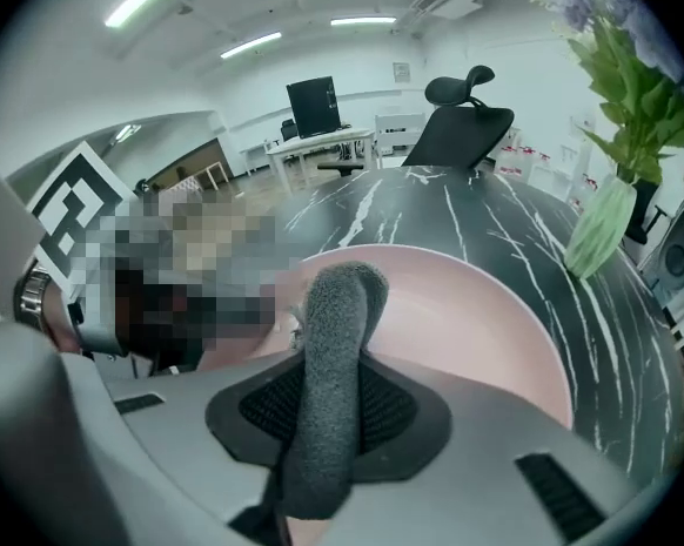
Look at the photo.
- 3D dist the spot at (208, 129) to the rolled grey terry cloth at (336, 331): 6102 millimeters
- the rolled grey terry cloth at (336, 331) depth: 94 millimeters
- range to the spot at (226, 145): 3656 millimeters
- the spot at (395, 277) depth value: 160 millimeters
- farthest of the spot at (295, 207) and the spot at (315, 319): the spot at (295, 207)
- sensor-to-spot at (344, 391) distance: 81 millimeters
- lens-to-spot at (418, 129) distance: 1020 millimeters
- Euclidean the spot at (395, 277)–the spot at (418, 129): 1464 millimeters
